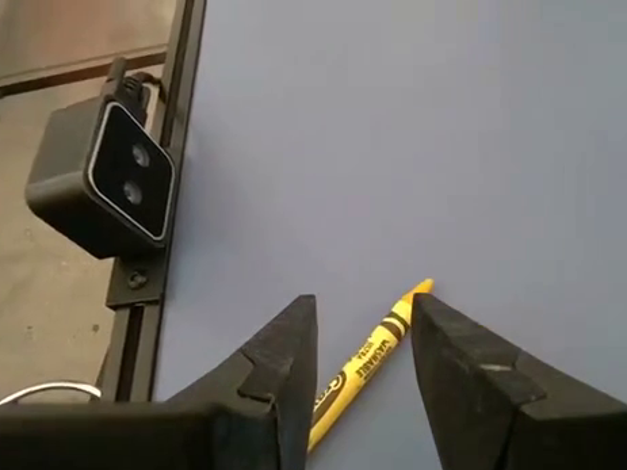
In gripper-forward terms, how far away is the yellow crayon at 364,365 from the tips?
2.4 centimeters
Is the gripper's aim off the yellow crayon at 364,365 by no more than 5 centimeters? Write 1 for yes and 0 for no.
1
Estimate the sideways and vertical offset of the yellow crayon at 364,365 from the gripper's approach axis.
right 0.3 centimeters; down 3.2 centimeters
